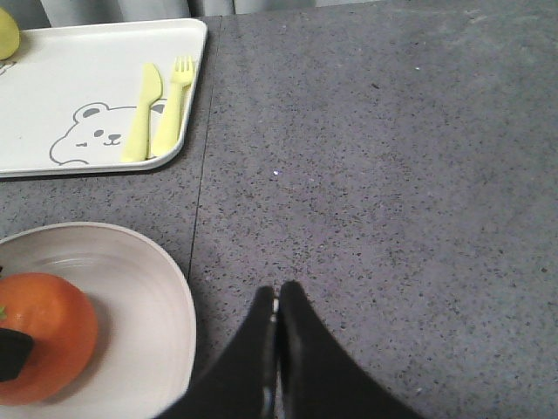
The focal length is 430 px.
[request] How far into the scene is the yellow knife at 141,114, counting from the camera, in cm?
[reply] 42.9 centimeters
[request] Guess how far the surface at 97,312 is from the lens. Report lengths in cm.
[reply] 29.2 centimeters
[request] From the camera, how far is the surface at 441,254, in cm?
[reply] 30.2 centimeters
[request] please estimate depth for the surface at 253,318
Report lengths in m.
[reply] 0.094 meters
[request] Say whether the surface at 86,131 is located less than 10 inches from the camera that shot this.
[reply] no
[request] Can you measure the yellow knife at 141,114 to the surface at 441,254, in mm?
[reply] 305 millimeters
